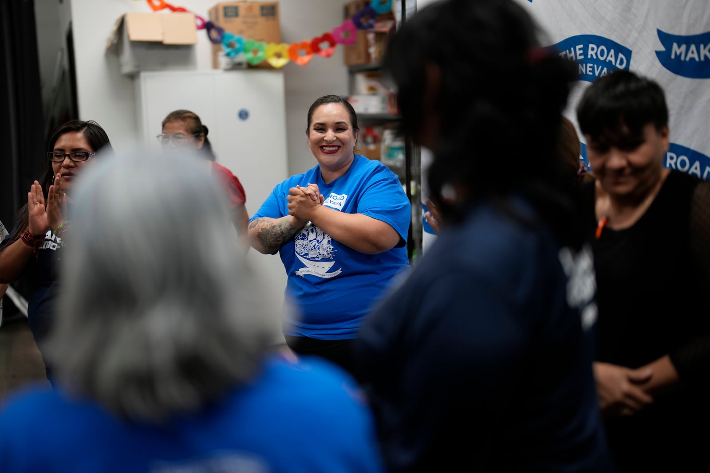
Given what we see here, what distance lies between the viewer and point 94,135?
2111 millimetres

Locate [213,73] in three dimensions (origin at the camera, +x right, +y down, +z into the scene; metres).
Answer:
(-1.06, -1.22, 4.52)

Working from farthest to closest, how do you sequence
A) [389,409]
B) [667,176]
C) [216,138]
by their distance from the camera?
[216,138] → [667,176] → [389,409]

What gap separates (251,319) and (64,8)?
5403mm

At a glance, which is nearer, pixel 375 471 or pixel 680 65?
pixel 375 471

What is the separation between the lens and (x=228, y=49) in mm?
4504

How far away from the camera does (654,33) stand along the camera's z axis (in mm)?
1839

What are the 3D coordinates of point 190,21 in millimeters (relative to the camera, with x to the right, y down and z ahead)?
(-1160, -1512, 4262)

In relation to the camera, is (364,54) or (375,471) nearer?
(375,471)

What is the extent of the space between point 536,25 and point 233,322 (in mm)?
539

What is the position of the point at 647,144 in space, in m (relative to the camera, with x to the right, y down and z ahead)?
(0.58, -0.18, 1.20)

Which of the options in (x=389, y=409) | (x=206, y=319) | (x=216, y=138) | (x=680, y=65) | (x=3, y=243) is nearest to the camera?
(x=206, y=319)

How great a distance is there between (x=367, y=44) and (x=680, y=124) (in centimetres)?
367

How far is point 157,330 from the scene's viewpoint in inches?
23.9

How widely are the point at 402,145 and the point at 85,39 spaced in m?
2.51

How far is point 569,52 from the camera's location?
7.16 feet

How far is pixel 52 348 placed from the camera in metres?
0.67

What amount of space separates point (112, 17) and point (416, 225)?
282cm

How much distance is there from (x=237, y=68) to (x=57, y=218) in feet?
9.66

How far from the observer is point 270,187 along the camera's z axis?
4762 mm

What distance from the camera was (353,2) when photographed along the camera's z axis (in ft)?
17.1

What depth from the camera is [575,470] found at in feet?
2.58
